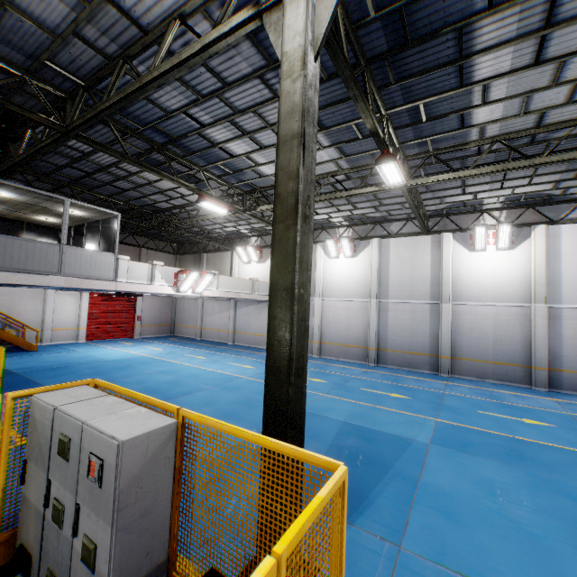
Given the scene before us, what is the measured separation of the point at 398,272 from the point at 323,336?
6518mm

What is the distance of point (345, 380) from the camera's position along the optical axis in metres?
13.9

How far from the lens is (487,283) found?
15297 mm

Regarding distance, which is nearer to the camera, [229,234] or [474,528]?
[474,528]

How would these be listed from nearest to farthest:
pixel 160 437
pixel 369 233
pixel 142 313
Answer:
pixel 160 437, pixel 369 233, pixel 142 313

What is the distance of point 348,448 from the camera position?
721 cm

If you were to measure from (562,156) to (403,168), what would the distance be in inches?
171

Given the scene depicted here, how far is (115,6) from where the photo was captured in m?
5.59

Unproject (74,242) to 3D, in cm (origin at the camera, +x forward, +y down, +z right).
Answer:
(2147, -339, -1593)

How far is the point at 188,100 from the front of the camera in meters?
8.22

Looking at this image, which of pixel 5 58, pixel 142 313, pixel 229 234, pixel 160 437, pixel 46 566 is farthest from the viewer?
pixel 142 313

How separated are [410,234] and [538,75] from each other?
35.8 ft

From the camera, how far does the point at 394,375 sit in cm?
1552

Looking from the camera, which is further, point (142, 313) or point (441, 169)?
point (142, 313)

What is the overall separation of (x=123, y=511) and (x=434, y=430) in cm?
857

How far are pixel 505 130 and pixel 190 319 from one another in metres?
25.8

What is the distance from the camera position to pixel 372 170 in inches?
442

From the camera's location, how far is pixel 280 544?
1504 millimetres

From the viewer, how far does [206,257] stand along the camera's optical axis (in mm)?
26953

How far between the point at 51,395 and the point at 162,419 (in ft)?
5.86

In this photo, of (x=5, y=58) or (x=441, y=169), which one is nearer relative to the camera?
(x=5, y=58)

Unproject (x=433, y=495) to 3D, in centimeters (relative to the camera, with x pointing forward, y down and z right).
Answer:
(552, 396, 277)

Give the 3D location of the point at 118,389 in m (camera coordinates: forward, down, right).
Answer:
(3.97, 1.40, -2.34)
